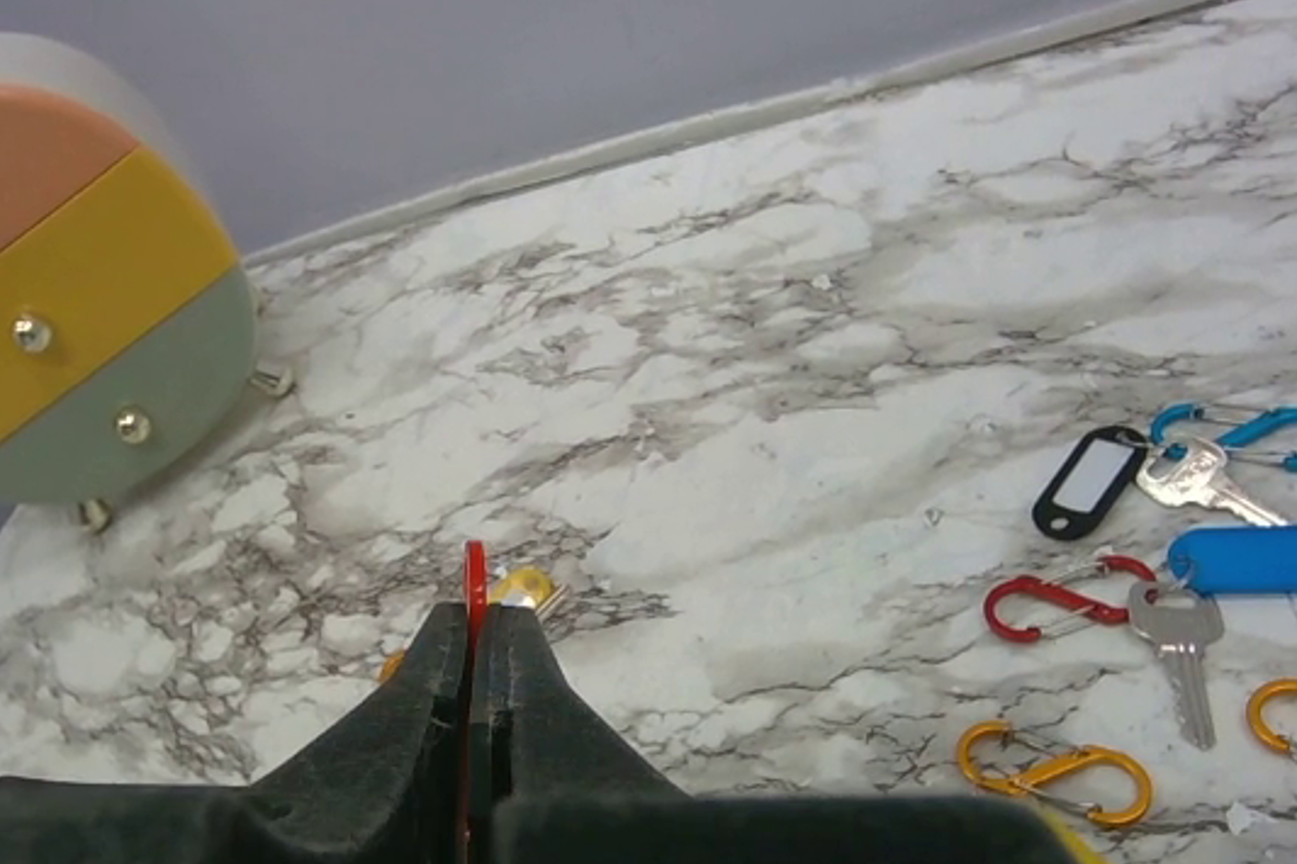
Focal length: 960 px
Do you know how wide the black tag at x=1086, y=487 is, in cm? It measures about 2.1cm.
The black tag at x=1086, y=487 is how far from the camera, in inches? Roughly 12.9in from the viewpoint.
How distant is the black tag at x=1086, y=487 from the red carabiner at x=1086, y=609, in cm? Best guess: 5.0cm.
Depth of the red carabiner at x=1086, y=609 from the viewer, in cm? Close to 29.9cm.
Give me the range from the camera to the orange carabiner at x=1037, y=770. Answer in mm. Approximately 279mm.
